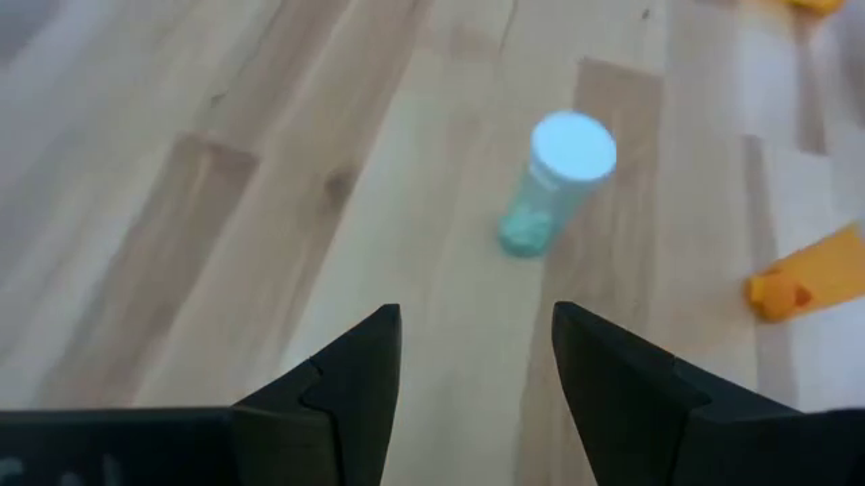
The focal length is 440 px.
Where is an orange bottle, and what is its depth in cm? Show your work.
Pixel: (812, 281)
Opposite edges: (798, 250), (827, 305)
Apparent span = sqrt((827 - 798)^2 + (305 - 250)^2) = 62 px
Real span ≈ 2.2 cm
Distance = focal length * real span / apparent span = 440 * 2.2 / 62 = 15.6 cm
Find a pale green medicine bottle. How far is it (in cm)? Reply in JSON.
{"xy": [572, 162], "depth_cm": 13.0}
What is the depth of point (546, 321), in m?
0.173
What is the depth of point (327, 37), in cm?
22.9
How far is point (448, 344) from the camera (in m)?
0.166
